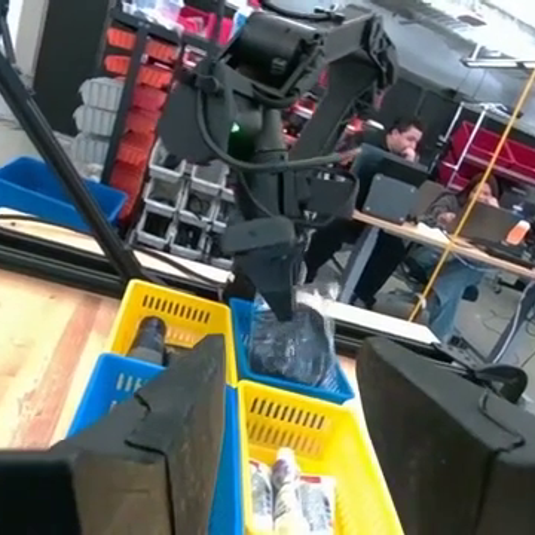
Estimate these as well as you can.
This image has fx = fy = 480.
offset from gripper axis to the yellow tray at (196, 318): Left by 2.4 in, down by 7.1 in.
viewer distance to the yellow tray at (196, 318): 20.7 in.
